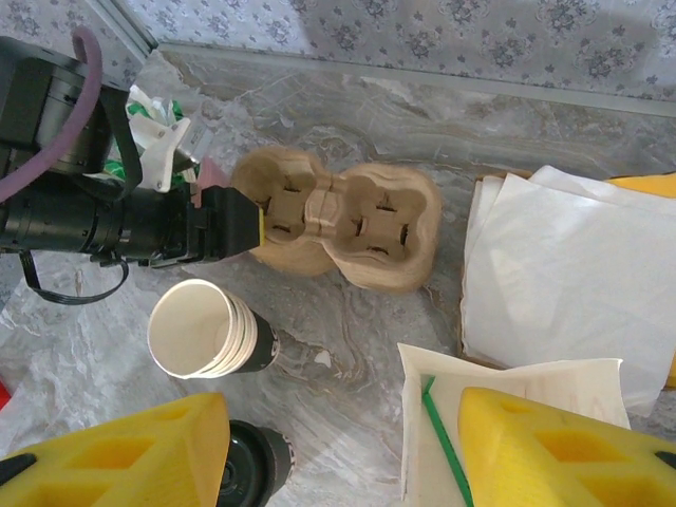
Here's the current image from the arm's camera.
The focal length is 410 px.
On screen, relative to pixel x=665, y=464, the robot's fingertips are higher.
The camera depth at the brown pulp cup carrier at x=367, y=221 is 43 centimeters.
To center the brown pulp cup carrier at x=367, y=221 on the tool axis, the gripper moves 3 centimeters to the right and 8 centimeters down.
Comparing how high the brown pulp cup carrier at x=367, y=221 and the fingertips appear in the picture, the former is higher.
